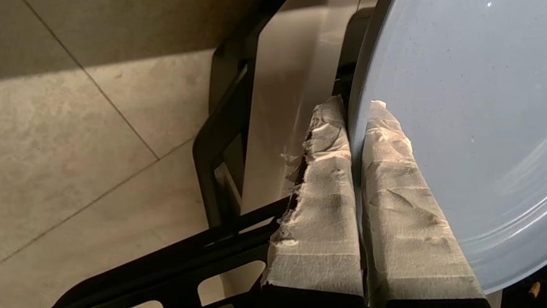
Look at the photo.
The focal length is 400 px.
Which object lies further away from the lens, the pale tiled floor at (44,95) or pixel (326,44)? -> pale tiled floor at (44,95)
Which has the lower depth value, pixel (135,282) or pixel (201,23)? -> pixel (135,282)
Which is the far one, pixel (145,4) or pixel (253,43)? -> pixel (145,4)
Pixel (173,230) or pixel (131,133): which one is farther away from the camera? -> pixel (173,230)
